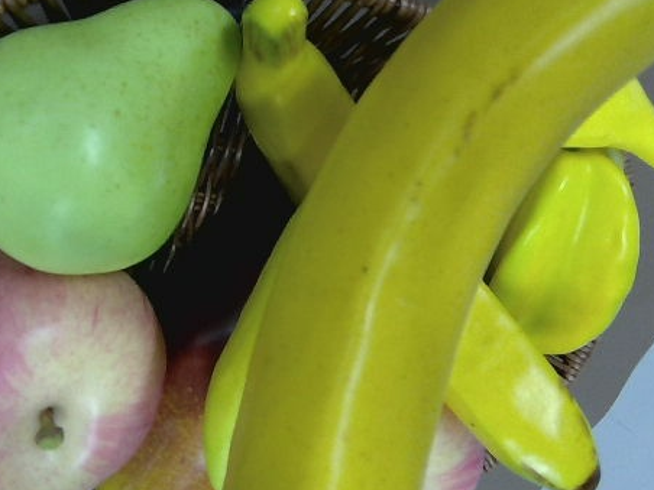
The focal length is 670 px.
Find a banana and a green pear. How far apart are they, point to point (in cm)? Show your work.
Banana: pixel (462, 120), depth ≈ 10.1 cm
Green pear: pixel (75, 123), depth ≈ 16.6 cm
Offset across the image ≈ 7.5 cm
Depth offset = 16.6 - 10.1 = 6.5 cm
Total distance = √(offset across the image² + depth offset²) = √(7.5² + 6.5²) = 9.9 cm
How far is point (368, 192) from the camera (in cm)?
10.4
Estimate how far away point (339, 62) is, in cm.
23.8
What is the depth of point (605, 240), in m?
0.242
